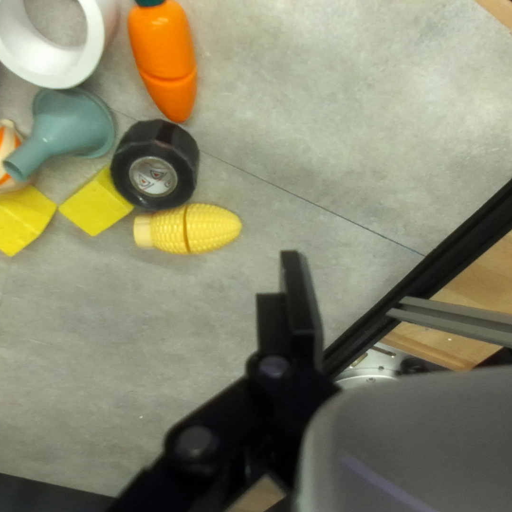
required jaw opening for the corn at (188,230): 3.5 cm
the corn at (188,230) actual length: 7.9 cm
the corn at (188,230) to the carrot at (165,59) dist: 12.1 cm
